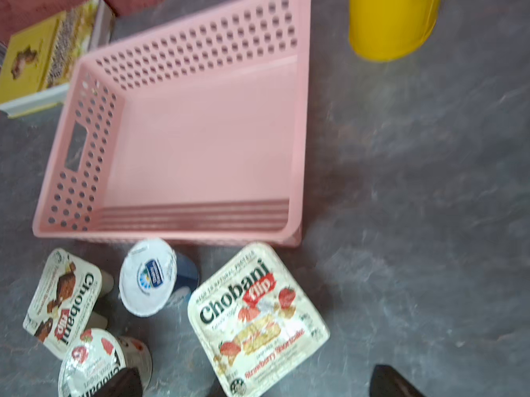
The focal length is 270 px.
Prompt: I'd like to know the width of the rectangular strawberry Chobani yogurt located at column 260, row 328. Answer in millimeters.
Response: About 109 mm.

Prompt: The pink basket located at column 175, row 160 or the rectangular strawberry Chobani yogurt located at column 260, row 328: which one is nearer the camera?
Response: The rectangular strawberry Chobani yogurt.

